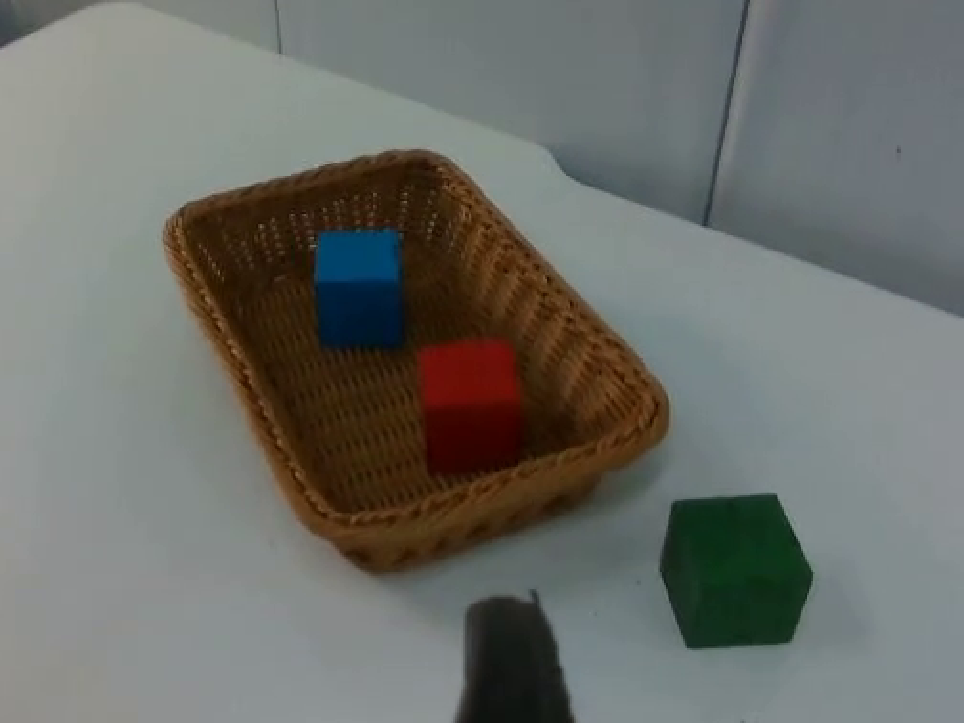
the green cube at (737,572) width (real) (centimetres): 6.9
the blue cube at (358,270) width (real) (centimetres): 4.8
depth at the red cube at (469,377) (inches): 23.5
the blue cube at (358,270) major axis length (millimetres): 68
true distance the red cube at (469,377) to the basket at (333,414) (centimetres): 9.5
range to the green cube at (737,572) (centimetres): 51.1
